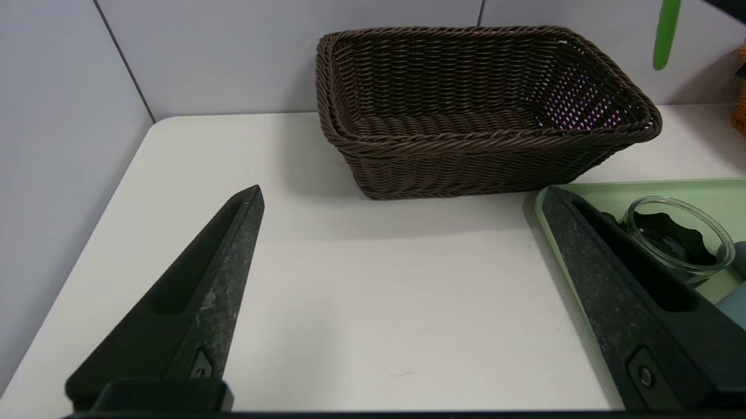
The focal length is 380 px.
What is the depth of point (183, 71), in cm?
44.3
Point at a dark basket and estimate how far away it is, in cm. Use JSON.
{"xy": [483, 110], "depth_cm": 47.7}
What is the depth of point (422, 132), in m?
0.445
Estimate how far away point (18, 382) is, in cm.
26.9
